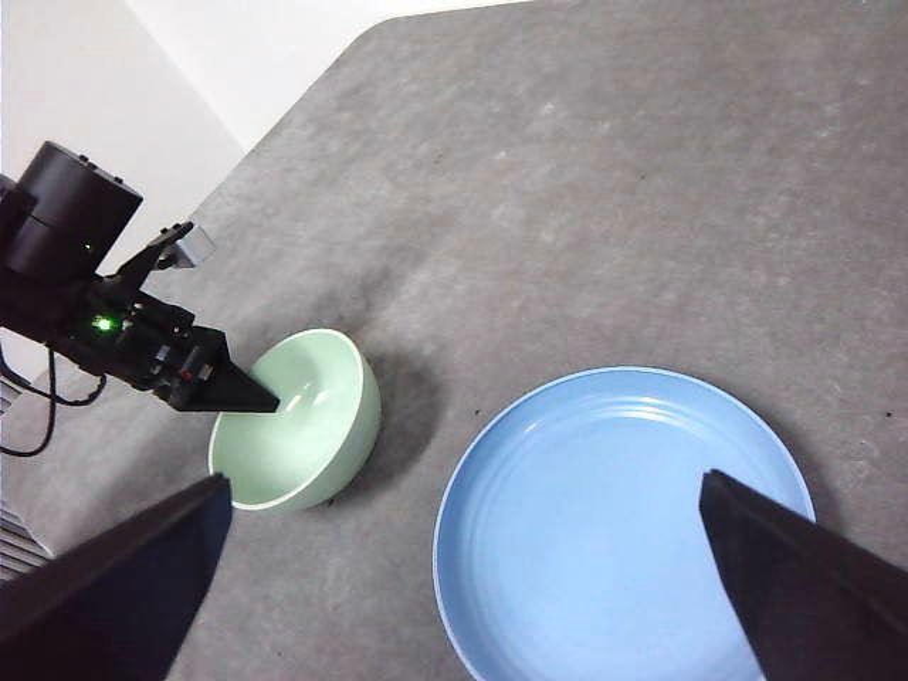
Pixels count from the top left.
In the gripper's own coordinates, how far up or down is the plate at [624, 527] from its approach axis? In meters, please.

It's 0.153 meters down.

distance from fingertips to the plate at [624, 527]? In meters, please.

My estimate: 0.257 meters.

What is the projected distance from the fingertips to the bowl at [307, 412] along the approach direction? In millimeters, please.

Roughly 340 millimeters ahead of the tips.

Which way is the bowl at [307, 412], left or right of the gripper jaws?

Confirmed: left.

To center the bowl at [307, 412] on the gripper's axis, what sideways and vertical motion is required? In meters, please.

Move the gripper 0.123 meters left and 0.162 meters down.

